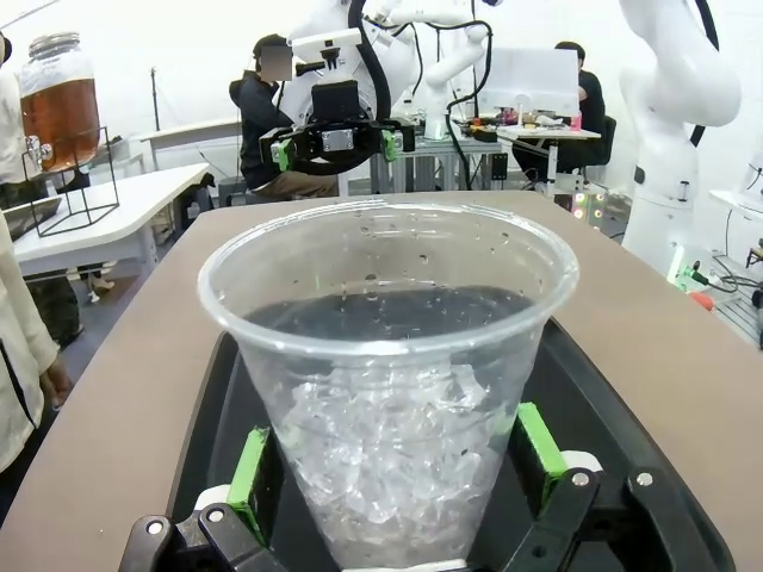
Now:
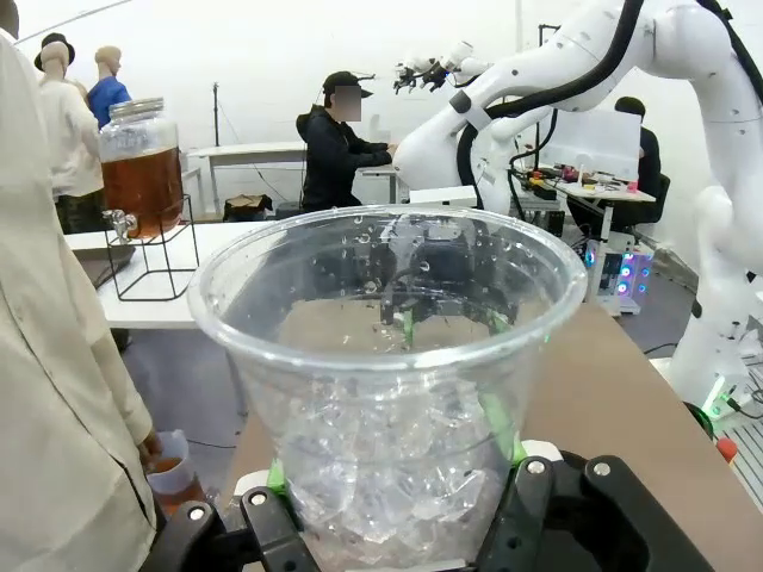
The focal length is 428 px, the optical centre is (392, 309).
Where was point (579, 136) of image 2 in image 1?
[516, 76]
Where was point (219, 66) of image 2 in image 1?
[155, 51]
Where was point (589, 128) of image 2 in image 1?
[525, 66]
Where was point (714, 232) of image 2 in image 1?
[645, 92]
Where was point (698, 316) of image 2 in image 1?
[641, 181]
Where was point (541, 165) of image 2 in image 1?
[482, 114]
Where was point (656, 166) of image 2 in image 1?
[600, 107]
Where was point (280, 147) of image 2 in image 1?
[218, 122]
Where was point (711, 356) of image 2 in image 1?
[663, 223]
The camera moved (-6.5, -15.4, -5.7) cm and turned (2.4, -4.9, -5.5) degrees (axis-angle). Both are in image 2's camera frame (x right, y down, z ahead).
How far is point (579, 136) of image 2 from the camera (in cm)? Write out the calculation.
Same point in image 1: (516, 76)
Lens distortion: too large to triangulate
Estimated depth ≈ 208.1 cm
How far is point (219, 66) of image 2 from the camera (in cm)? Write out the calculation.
Same point in image 1: (155, 51)
Lens distortion: too large to triangulate
Estimated depth ≈ 319.2 cm
